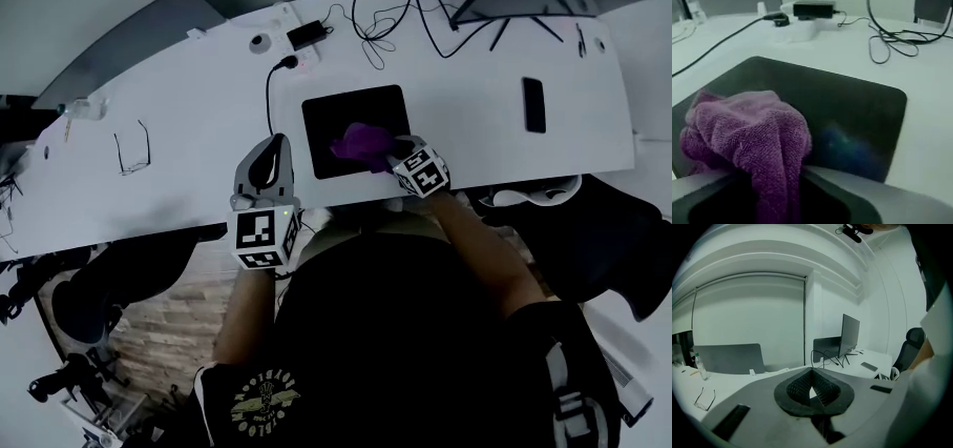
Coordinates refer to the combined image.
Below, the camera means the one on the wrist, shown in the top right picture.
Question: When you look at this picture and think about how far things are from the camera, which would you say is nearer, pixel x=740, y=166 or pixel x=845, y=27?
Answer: pixel x=740, y=166

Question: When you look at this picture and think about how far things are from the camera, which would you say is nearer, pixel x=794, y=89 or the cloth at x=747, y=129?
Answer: cloth at x=747, y=129

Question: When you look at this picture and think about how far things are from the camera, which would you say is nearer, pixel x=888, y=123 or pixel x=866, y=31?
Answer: pixel x=888, y=123

